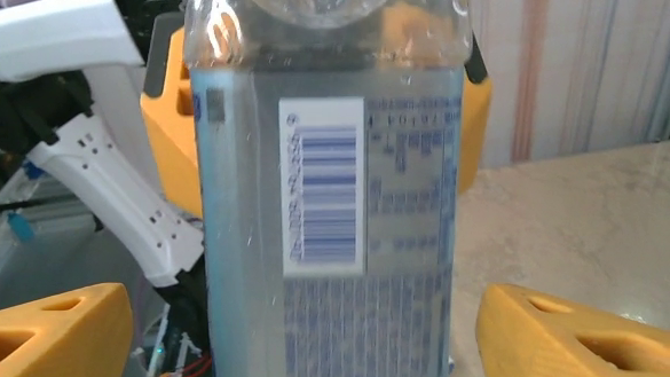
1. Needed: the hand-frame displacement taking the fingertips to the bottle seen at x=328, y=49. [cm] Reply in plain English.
0.4 centimetres right, 5.3 centimetres up and 0.4 centimetres forward to reach the bottle seen at x=328, y=49.
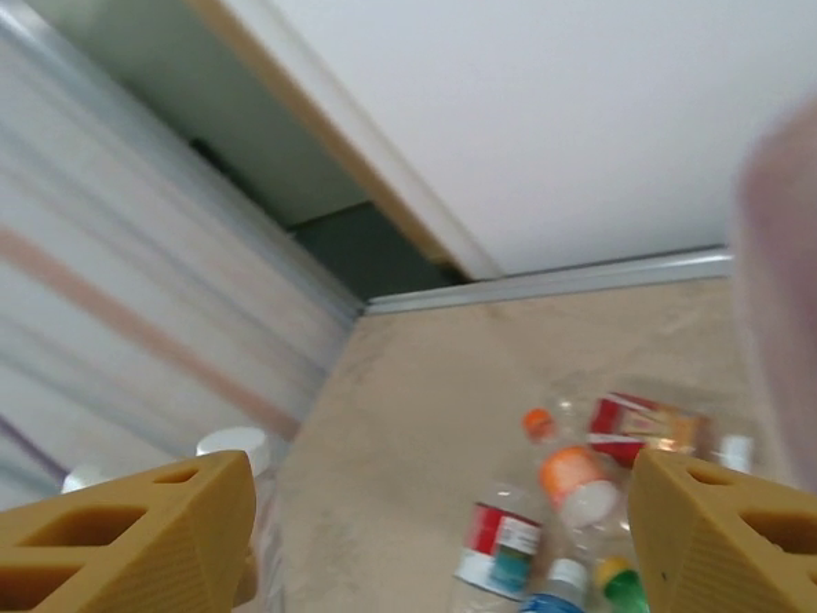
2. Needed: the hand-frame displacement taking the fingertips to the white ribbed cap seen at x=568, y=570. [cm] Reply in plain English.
10.6 centimetres right, 35.0 centimetres down and 22.6 centimetres forward to reach the white ribbed cap seen at x=568, y=570.
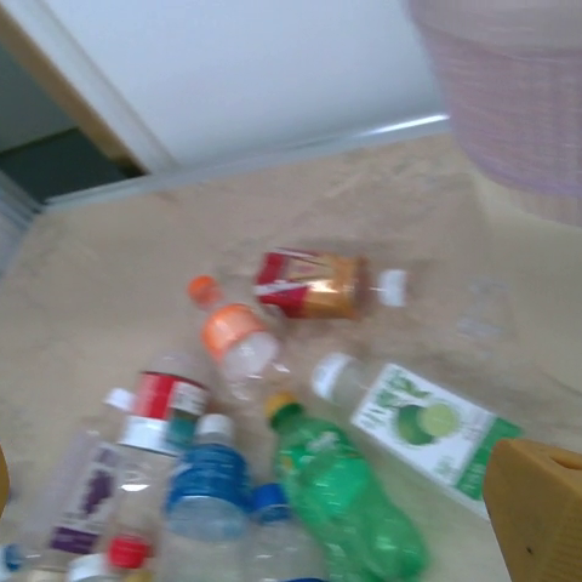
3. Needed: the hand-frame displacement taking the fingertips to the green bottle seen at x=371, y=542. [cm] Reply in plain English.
7.5 centimetres right, 18.7 centimetres down and 11.4 centimetres forward to reach the green bottle seen at x=371, y=542.
